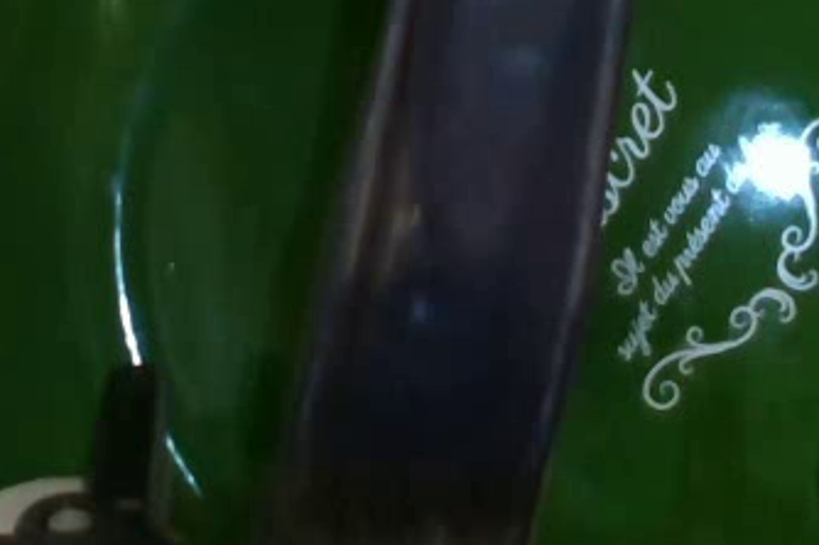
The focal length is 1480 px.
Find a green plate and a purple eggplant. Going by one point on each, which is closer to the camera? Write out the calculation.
Green plate: pixel (145, 15), depth ~ 24.7 cm
Purple eggplant: pixel (454, 281), depth ~ 19.4 cm
Compare the depths: 19.4 < 24.7
Closer: purple eggplant
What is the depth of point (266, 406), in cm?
24.1
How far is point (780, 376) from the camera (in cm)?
23.2
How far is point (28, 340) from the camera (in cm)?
23.8
